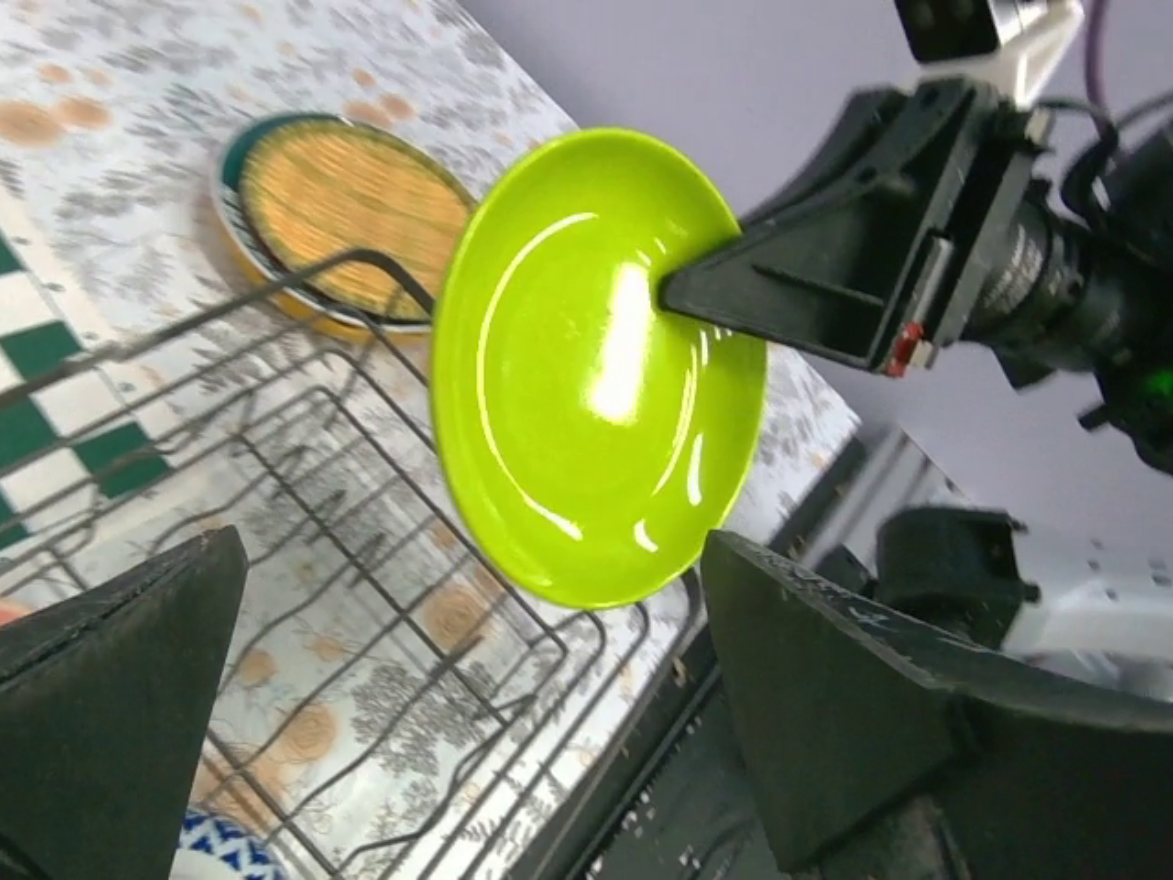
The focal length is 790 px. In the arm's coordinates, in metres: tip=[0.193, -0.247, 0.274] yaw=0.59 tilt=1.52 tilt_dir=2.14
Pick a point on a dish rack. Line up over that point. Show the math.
Dish rack: pixel (402, 756)
Where the gripper would land: (214, 815)
Offset right in the picture ≈ 0.085 m
Offset up in the picture ≈ 0.036 m
Picture right, in the arm's axes = (cos(yaw), sin(yaw)) = (cos(0.59), sin(0.59)) = (0.831, 0.556)
Picture up, in the arm's axes = (-sin(yaw), cos(yaw)) = (-0.556, 0.831)
Move = offset right × picture right + offset up × picture up = 0.085 × (0.831, 0.556) + 0.036 × (-0.556, 0.831) = (0.051, 0.077) m
Goal = tip + move = (0.193, -0.247) + (0.051, 0.077) = (0.244, -0.170) m
Distance to move = √(0.051² + 0.077²) = 0.092 m
Lined up already (within 0.02 m)? 0.092 ≥ 0.02, so no
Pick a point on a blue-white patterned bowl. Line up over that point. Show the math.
Blue-white patterned bowl: pixel (208, 847)
Where the gripper would land: (214, 815)
Offset right in the picture ≈ -0.008 m
Offset up in the picture ≈ -0.023 m
Picture right, in the arm's axes = (cos(yaw), sin(yaw)) = (cos(0.59), sin(0.59)) = (0.831, 0.556)
Picture up, in the arm's axes = (-sin(yaw), cos(yaw)) = (-0.556, 0.831)
Move = offset right × picture right + offset up × picture up = -0.008 × (0.831, 0.556) + (-0.023) × (-0.556, 0.831) = (0.006, -0.024) m
Goal = tip + move = (0.193, -0.247) + (0.006, -0.024) = (0.199, -0.271) m
Distance to move = √(0.006² + (-0.024)²) = 0.025 m
Lined up already (within 0.02 m)? 0.025 ≥ 0.02, so no
